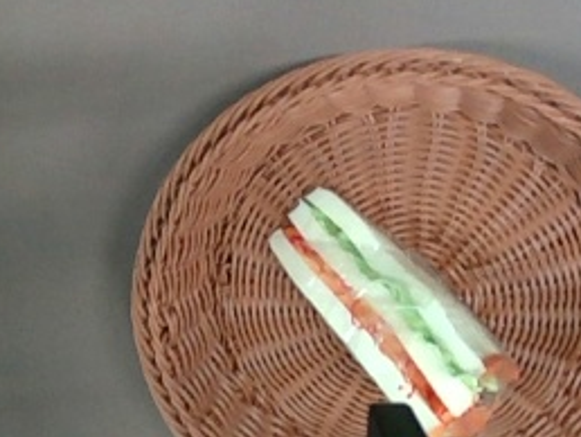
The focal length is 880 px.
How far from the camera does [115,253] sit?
540mm

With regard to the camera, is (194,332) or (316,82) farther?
(194,332)

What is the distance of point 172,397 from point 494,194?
0.213 metres

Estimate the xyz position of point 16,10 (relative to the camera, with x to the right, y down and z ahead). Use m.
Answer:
(-0.161, -0.122, 0.493)

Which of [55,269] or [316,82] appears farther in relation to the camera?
[55,269]

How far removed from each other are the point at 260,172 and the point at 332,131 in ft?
0.157

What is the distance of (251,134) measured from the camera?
460 mm

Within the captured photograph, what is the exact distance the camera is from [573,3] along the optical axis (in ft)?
1.524

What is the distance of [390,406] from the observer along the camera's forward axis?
148 mm

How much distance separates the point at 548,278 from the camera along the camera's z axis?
503 millimetres

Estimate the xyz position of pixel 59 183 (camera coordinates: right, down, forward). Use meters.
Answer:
(-0.142, -0.022, 0.527)

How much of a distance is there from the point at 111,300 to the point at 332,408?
151mm

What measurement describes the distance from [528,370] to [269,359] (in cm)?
14.9

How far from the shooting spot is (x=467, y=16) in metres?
0.472

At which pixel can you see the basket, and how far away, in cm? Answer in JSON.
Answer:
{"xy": [219, 343], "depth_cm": 53.5}

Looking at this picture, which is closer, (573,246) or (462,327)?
(462,327)

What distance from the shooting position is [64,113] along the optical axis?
20.15 inches

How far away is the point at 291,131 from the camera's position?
0.484 metres
